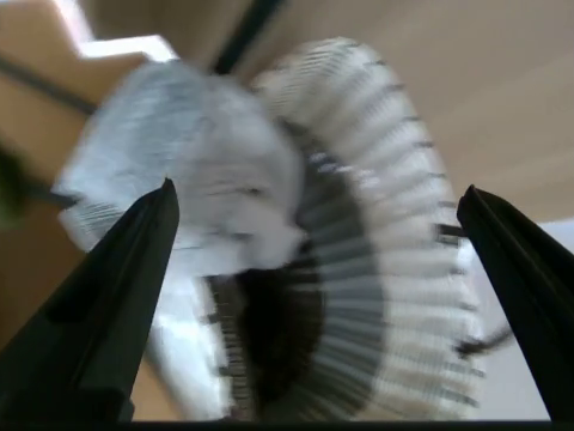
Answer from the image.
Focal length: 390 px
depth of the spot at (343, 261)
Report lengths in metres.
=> 0.615 m
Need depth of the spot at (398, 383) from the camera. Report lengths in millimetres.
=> 498 mm
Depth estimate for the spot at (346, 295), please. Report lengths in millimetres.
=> 626 mm
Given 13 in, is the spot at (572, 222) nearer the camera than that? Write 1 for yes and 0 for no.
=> 0
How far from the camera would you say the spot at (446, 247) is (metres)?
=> 0.462 m
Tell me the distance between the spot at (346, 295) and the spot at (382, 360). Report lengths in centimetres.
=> 12.0 cm
